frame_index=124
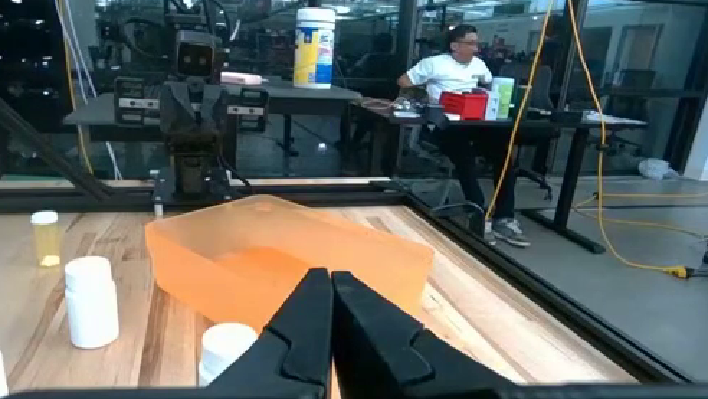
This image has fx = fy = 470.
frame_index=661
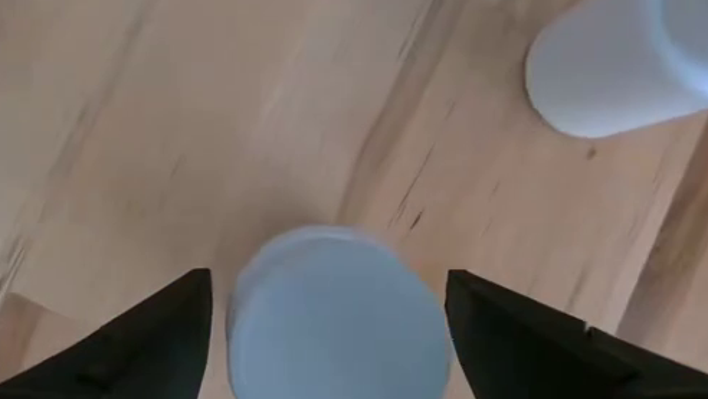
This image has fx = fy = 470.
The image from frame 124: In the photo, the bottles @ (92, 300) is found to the left of the gripper.
